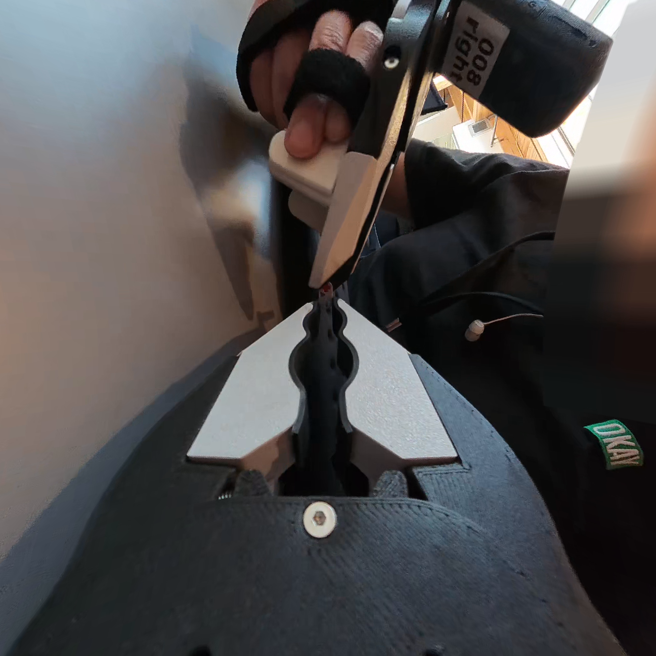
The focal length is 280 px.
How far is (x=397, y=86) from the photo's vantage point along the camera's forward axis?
0.376 feet

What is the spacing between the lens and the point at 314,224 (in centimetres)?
18.4

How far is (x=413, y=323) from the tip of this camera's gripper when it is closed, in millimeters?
158

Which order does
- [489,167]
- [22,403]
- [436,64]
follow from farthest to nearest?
[489,167]
[436,64]
[22,403]

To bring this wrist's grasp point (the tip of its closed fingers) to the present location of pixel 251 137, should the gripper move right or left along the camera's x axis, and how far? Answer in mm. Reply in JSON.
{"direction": "left", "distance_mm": 54}

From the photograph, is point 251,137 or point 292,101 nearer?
point 292,101

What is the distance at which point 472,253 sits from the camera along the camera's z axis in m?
0.308

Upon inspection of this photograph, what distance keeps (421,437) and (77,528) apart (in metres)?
0.087

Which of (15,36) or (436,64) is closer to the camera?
(15,36)

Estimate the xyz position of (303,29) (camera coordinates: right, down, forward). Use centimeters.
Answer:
(-1.3, -15.5, 14.3)

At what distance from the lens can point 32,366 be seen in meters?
0.065

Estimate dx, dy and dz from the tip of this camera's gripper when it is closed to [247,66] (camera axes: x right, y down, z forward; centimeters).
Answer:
(-4.6, -13.5, 0.5)

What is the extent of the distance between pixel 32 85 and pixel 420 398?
141mm

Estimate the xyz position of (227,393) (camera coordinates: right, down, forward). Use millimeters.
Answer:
(-30, 19, 81)

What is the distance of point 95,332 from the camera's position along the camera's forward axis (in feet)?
0.260

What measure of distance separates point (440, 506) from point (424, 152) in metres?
0.432

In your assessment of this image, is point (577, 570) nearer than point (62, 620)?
No

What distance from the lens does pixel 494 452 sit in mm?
65

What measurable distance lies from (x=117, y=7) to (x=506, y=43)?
0.586 ft

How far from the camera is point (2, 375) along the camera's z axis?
61mm

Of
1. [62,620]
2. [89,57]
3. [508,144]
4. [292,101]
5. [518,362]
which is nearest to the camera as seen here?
[62,620]

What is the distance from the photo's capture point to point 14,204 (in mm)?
69

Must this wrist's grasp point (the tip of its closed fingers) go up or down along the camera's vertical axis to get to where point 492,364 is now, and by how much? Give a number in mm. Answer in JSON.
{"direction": "down", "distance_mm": 48}

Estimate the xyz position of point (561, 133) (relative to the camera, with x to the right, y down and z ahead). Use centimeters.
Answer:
(332.7, -276.3, 391.5)

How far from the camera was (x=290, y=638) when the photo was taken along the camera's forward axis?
38 millimetres

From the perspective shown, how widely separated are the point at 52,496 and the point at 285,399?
5.7 cm

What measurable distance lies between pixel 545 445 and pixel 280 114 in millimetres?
302
